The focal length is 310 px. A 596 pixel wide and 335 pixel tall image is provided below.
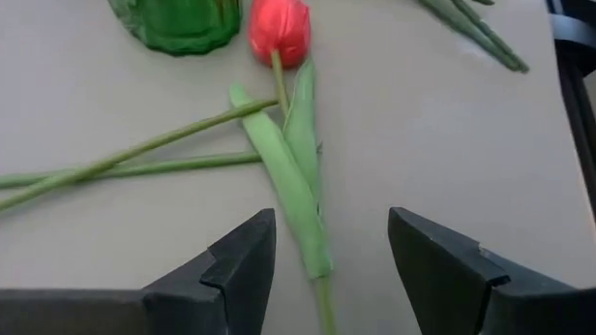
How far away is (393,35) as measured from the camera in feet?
0.63

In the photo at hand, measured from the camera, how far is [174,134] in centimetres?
14.3

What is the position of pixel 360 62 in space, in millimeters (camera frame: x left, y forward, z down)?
(-36, 180, -60)

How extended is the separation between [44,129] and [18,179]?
2.5 cm

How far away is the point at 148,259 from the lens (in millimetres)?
122

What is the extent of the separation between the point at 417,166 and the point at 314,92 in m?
0.07

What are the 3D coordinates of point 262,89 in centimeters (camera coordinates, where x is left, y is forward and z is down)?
(1.8, 16.3, -4.0)

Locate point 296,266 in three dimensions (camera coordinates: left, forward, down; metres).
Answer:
(0.001, 0.128, 0.041)

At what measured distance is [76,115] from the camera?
0.476 feet

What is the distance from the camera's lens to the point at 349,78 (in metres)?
0.17

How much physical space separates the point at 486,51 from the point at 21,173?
0.26 metres

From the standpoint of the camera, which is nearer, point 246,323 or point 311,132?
point 246,323

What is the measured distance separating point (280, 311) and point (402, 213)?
61 millimetres

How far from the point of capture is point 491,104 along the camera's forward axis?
178 millimetres

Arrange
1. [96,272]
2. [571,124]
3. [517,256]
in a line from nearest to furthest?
[96,272] < [517,256] < [571,124]

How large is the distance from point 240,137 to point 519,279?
0.12 m

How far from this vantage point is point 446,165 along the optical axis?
0.16 meters

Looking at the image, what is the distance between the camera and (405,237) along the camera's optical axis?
0.295 ft

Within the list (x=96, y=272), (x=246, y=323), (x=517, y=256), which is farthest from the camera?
(x=517, y=256)

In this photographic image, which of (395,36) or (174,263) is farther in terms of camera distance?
(395,36)

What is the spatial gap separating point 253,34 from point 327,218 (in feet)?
0.32

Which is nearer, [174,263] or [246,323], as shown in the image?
[246,323]

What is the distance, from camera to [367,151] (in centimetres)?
15.5
